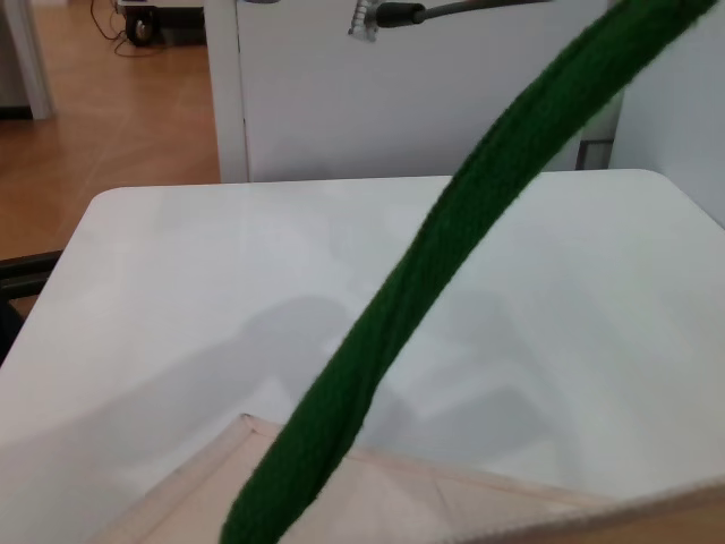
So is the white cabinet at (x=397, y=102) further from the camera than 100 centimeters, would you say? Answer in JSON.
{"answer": false}
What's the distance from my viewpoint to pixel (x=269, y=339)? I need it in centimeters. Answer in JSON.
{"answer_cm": 47.5}
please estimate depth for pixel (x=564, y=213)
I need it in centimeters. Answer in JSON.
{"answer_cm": 62.5}
